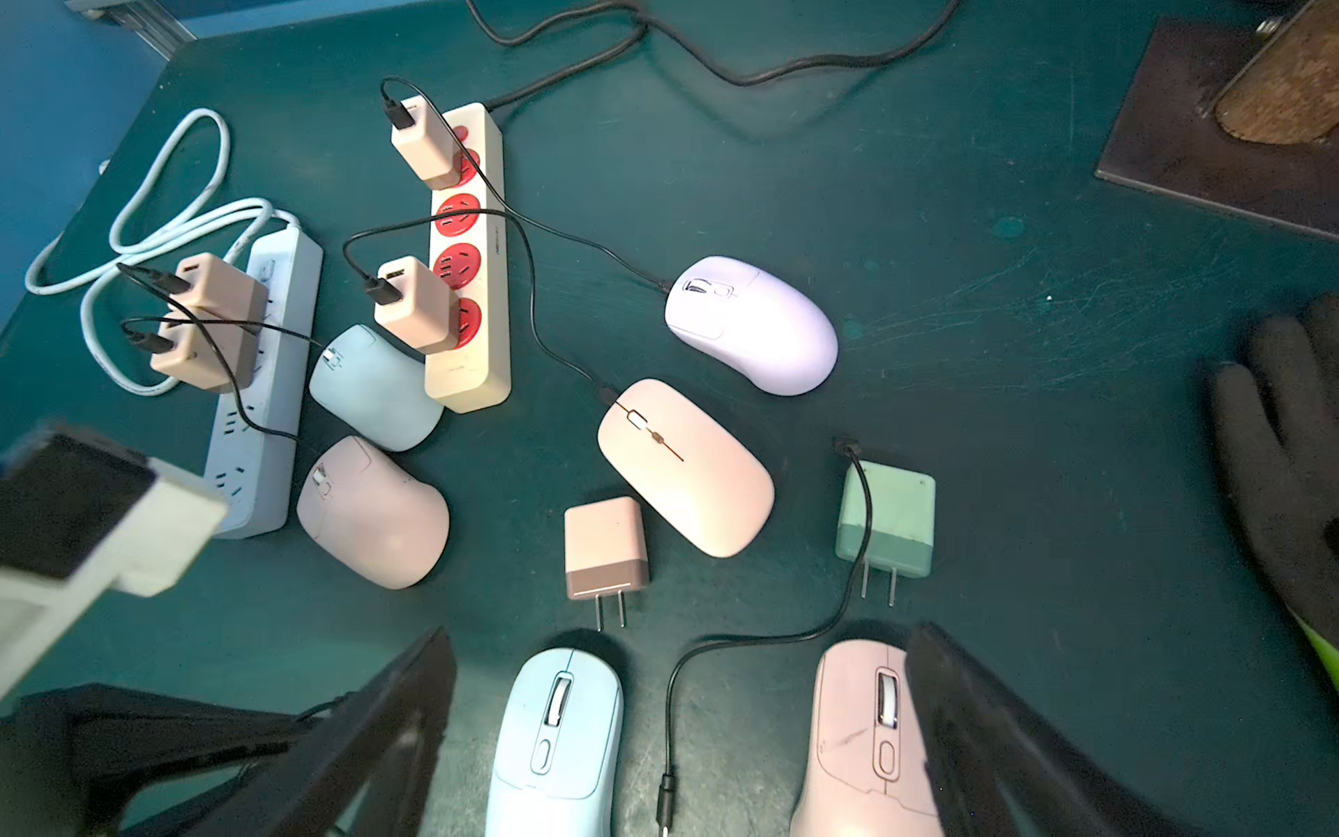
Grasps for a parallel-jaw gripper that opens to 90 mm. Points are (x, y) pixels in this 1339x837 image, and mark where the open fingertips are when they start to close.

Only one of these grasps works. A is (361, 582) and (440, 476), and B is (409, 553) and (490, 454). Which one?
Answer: A

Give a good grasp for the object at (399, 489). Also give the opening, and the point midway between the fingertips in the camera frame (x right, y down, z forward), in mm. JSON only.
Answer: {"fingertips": [[345, 576], [425, 460]], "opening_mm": 81, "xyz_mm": [-185, 71, 308]}

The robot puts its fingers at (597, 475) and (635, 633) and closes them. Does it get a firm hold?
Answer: Yes

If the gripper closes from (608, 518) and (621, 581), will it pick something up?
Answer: No

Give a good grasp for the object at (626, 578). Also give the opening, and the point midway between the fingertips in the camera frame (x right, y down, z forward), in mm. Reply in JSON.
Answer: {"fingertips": [[570, 502], [649, 613]], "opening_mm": 78, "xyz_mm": [-35, 84, 276]}

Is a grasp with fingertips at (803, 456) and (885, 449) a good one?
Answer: Yes

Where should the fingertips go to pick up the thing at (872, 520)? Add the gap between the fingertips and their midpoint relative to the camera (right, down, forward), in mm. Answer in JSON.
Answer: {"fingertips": [[815, 513], [950, 524]], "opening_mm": 69, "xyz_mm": [116, 59, 255]}

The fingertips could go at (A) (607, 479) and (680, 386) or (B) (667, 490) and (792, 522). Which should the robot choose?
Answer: A

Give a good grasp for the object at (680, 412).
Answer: [[687, 558], [724, 418]]

